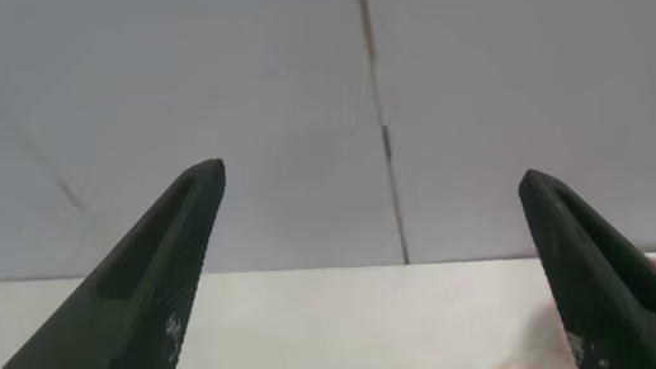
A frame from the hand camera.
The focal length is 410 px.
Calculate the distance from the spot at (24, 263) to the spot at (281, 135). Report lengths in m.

0.497m

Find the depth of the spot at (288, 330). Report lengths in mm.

489mm

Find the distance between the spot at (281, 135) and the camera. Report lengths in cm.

41.6cm

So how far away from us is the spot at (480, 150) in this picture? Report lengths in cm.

39.8cm

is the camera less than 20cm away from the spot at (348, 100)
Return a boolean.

false

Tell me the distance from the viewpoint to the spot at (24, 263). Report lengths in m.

0.630m

